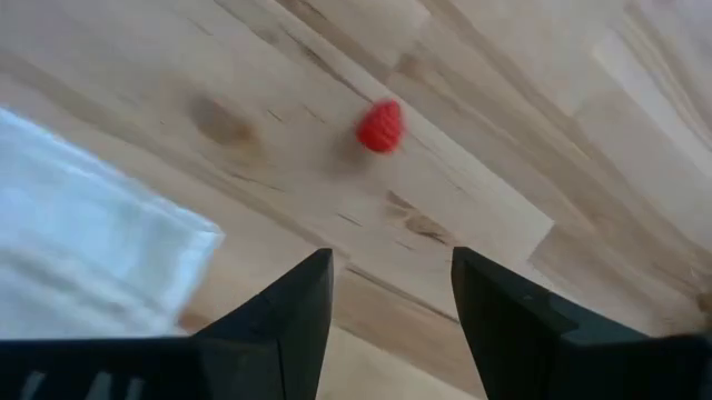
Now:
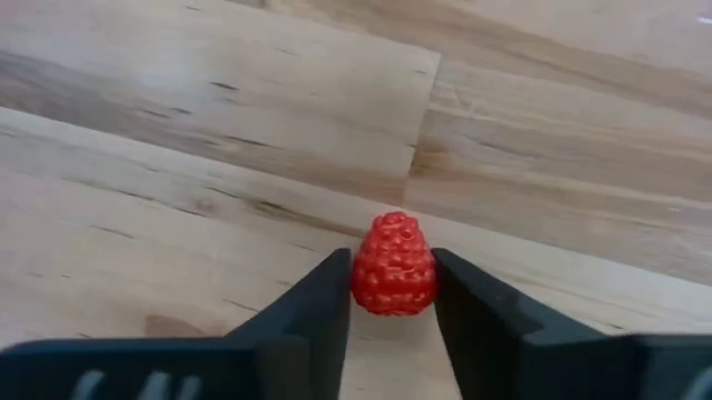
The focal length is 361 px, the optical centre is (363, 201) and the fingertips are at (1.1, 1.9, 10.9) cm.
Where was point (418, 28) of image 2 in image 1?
out of view
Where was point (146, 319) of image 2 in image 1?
[196, 97]
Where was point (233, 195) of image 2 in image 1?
[294, 38]
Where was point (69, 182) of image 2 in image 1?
out of view
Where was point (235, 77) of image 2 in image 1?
out of view
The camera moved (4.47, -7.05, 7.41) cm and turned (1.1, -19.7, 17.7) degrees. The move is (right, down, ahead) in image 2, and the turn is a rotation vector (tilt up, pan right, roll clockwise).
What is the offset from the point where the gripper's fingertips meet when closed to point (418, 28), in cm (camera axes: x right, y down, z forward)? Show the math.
Match in image 1: out of view, so can't triangulate
Depth ≈ 9.6 cm
Right of the camera = (x - centre x) * depth / focal length = (418 - 363) * 9.6 / 361 = 1.5 cm
Down from the camera = (y - centre y) * depth / focal length = (28 - 201) * 9.6 / 361 = -4.6 cm
Offset = (right, down, depth) - fingertips = (1.5, -4.6, 9.6) - (1.1, 1.9, 10.9) = (0.4, -6.5, -1.3) cm
If I closed now, would that point be between the fingertips? no
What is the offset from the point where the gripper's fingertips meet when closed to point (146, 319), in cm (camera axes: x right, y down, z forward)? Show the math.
Match in image 1: (196, 97)
Lens distortion: small
Corrected for the turn = (196, 97) rotated by (-1.1, 19.7, -17.7) degrees = (310, 146)
Shift in y = 146 - 319 = -173 px
Pixels from centre = 146 - 201 = -55 px
Depth = (focal length * move down - pixels from centre * move ahead) / shift = (361 * (-7.05) - (-55) * 7.41) / (-173) = (-2545.05 - (-407.55)) / (-173) = -2137.5 / (-173) = 12.4 cm
Right of the camera ≈ -7.6 cm
Down from the camera ≈ 4.1 cm
Offset = (right, down, depth) - fingertips = (-7.6, 4.1, 12.4) - (1.1, 1.9, 10.9) = (-8.7, 2.2, 1.5) cm
If I closed now, would that point be between the fingertips? no
